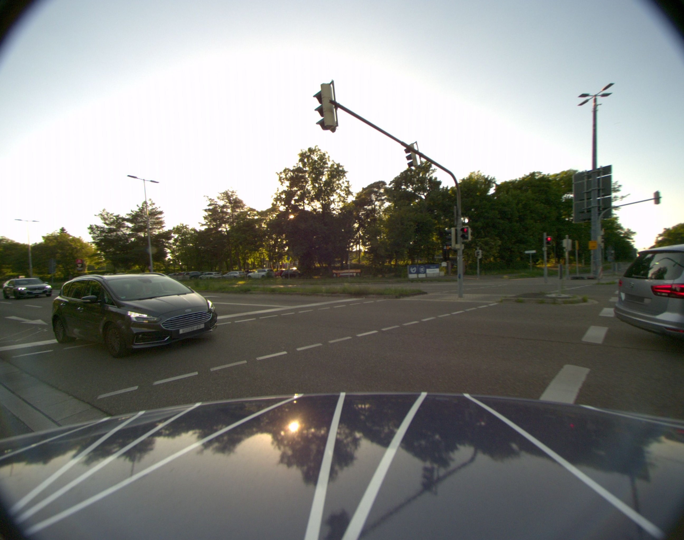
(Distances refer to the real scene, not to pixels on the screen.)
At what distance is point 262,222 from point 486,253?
1760 inches

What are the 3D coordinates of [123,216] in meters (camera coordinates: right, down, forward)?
(-39.14, -9.93, 42.84)

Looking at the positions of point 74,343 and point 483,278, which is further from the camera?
point 483,278

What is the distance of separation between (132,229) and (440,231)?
52.7 metres

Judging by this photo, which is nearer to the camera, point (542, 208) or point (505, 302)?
point (505, 302)

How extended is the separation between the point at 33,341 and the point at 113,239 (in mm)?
45071

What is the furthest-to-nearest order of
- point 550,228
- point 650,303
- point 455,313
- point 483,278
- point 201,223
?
point 201,223, point 550,228, point 483,278, point 455,313, point 650,303

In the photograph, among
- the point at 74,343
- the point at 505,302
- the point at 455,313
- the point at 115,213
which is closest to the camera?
the point at 74,343

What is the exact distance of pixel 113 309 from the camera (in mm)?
4703

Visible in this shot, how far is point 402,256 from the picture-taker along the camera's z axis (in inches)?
1345

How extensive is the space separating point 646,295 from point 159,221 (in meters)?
58.1

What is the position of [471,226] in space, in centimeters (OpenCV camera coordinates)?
(1727, -628, 3229)

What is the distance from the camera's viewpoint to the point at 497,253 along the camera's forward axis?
34374mm

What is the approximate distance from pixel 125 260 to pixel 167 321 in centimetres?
4973

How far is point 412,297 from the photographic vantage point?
1155 cm

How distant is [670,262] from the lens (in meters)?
3.49

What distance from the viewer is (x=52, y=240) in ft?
208

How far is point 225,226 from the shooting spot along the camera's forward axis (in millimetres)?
55984

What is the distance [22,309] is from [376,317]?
1991 centimetres

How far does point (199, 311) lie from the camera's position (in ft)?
17.6

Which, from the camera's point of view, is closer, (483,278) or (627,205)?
(627,205)

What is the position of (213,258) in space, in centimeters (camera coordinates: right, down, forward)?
(-3552, -390, 6545)

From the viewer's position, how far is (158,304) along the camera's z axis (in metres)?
5.27
